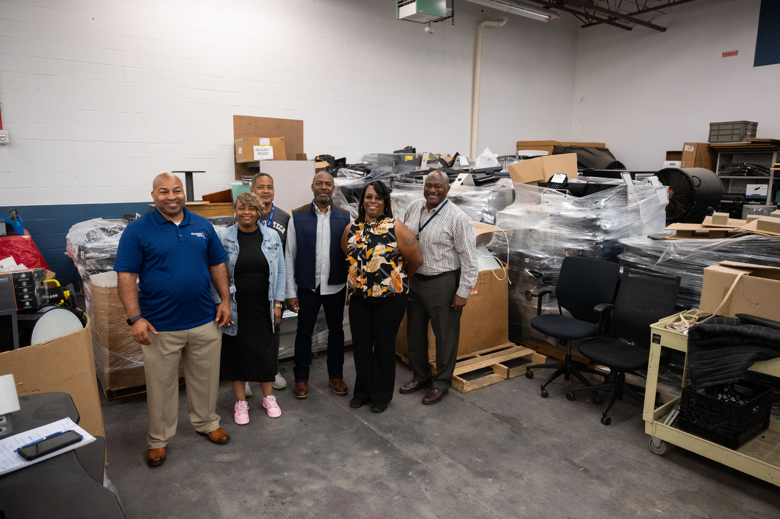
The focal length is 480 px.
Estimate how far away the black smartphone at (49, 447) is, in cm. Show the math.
Opposite edges: (20, 455), (77, 433)
Physical span across the view ~ 15.2 cm
Span in pixels = sqrt((77 - 20)**2 + (455 - 433)**2) = 61 px
Depth = focal length * physical span / span in pixels = 480 * 15.2 / 61 = 119.6 cm
